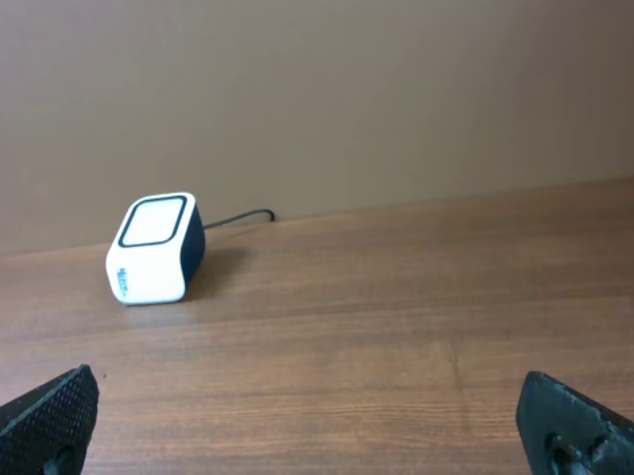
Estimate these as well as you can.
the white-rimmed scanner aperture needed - 10.8 cm.
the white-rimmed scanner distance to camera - 48.5 cm.
